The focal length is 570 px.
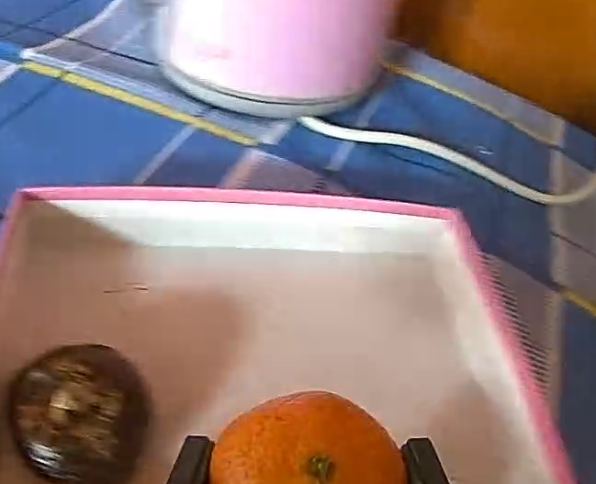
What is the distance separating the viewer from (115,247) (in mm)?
218

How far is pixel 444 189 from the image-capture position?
30.2 centimetres

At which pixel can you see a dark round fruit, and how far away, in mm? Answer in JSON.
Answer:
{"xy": [78, 412], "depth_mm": 146}

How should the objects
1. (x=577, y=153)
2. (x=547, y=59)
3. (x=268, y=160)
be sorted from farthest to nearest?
1. (x=547, y=59)
2. (x=577, y=153)
3. (x=268, y=160)

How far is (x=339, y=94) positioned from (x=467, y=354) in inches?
6.59

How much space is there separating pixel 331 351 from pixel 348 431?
0.113 metres

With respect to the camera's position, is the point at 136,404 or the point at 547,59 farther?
the point at 547,59

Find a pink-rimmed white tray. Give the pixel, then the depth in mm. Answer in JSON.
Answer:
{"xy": [237, 224], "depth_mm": 227}

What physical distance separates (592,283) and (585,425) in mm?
97

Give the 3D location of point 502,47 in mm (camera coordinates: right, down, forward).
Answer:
(165, -162, 421)

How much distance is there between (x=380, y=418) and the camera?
194 millimetres

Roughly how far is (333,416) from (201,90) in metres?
0.242

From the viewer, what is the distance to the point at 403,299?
23.5 cm

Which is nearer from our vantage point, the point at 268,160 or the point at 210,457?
the point at 210,457

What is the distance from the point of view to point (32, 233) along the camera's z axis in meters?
0.199

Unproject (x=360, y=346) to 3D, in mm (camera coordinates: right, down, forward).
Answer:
(24, 40, 214)

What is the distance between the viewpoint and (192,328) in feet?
0.666

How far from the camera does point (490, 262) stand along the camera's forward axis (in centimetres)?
27.0

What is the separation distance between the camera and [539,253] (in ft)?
0.941
